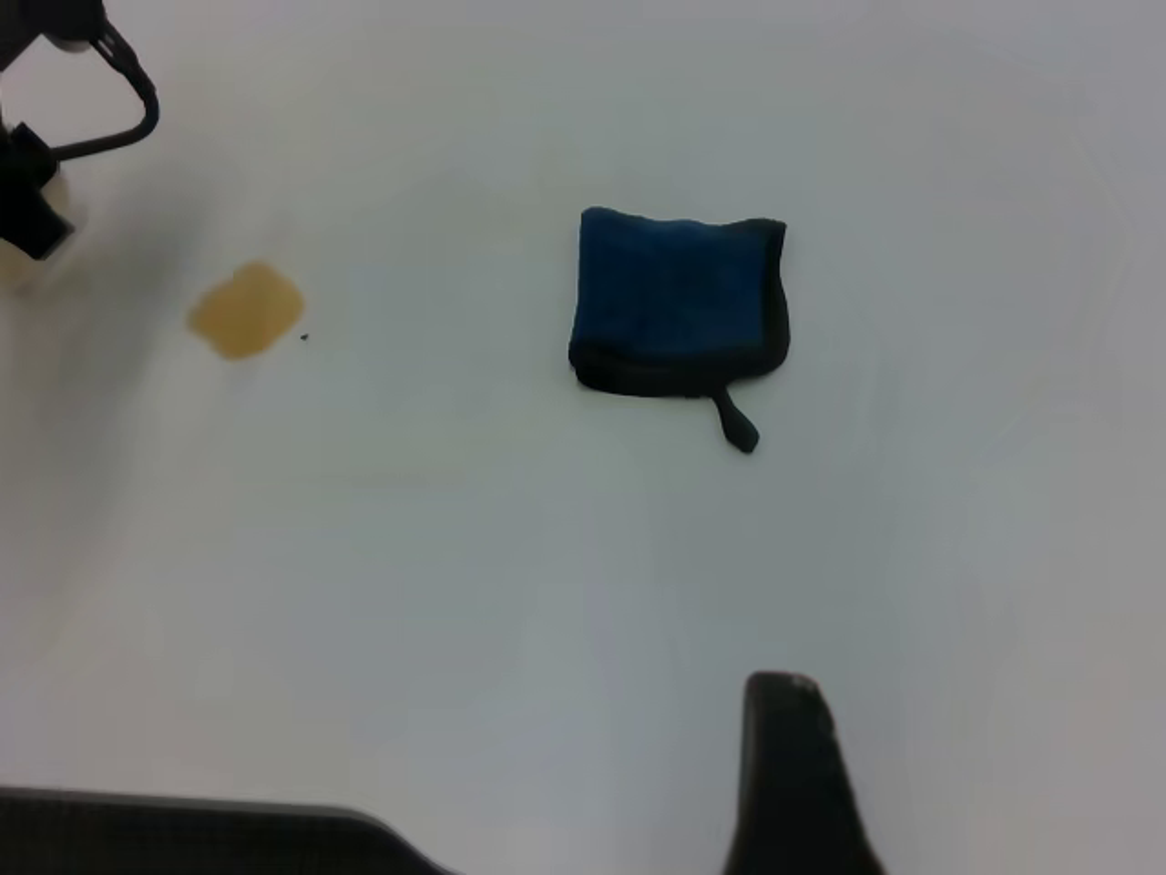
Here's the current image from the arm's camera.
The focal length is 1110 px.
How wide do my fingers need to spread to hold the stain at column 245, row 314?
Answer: 5.6 centimeters
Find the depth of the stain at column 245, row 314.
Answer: 60.4 centimeters
